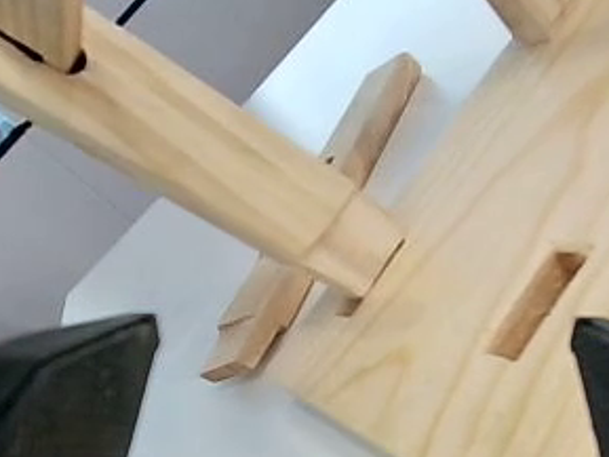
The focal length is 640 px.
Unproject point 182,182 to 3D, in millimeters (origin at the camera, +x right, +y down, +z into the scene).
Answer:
(-39, -14, 215)

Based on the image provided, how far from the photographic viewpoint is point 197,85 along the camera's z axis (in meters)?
0.224

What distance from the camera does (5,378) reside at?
0.225 feet

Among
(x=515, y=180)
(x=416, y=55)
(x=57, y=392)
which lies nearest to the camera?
(x=57, y=392)

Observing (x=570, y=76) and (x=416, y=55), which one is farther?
(x=416, y=55)

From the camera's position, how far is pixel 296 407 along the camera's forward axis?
255mm

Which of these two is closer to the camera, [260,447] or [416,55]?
[260,447]

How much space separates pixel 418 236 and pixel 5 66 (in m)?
0.143

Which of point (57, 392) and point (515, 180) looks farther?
point (515, 180)

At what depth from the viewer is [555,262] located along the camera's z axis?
169mm

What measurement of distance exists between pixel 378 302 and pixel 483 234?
0.148 feet

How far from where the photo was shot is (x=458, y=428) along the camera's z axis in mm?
151

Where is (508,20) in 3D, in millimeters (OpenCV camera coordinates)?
(83, -83, 267)

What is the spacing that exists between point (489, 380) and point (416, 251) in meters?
0.079

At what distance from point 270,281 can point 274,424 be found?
83mm

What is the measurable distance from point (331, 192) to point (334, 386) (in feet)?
0.224

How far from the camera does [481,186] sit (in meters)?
0.223

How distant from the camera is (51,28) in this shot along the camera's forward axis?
198 millimetres

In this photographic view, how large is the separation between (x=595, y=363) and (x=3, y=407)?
7.8cm

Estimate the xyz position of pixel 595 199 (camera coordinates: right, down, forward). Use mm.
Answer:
(79, -8, 172)

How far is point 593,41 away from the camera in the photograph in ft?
0.760

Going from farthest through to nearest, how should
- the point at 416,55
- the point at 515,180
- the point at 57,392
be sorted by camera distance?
1. the point at 416,55
2. the point at 515,180
3. the point at 57,392

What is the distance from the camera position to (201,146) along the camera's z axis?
0.219m
